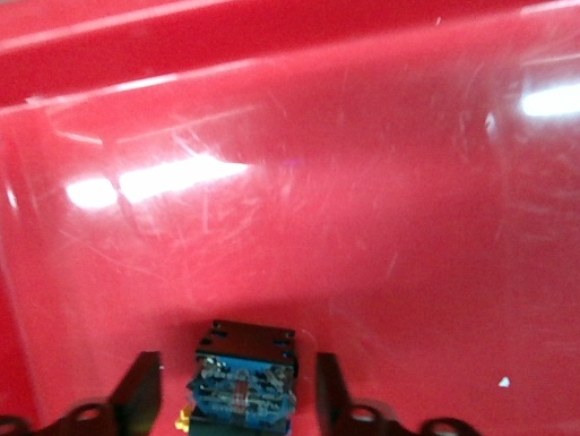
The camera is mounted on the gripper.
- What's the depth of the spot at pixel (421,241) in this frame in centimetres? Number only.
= 16.0
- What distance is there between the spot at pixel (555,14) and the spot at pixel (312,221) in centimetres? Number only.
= 10.4
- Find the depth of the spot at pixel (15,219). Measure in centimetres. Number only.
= 16.6
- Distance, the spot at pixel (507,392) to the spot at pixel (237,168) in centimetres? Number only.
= 13.1
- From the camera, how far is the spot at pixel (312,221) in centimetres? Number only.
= 16.1
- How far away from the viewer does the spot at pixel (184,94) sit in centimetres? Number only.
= 15.6
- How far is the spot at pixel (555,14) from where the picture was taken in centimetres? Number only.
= 14.7
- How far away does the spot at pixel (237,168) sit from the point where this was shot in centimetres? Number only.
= 15.9
